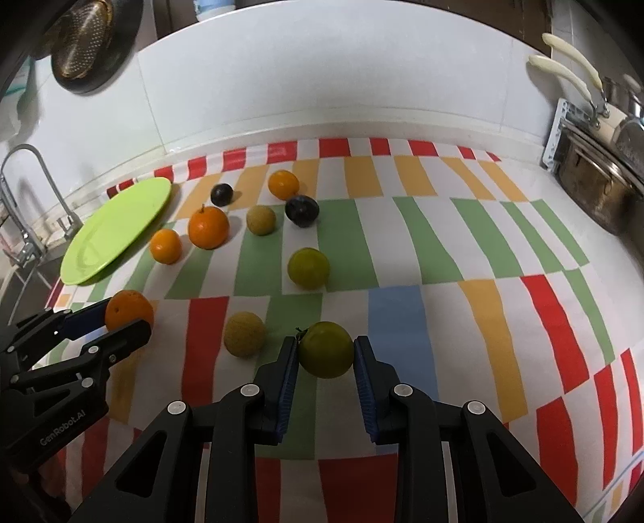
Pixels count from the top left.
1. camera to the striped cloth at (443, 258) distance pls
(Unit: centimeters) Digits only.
18.6
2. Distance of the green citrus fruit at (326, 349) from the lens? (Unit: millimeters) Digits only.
107
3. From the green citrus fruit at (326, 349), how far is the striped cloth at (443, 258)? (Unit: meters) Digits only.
0.133
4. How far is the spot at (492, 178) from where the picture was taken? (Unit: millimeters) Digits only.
270
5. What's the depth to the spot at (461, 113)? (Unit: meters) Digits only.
0.293
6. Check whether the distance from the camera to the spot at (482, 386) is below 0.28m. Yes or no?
Yes.
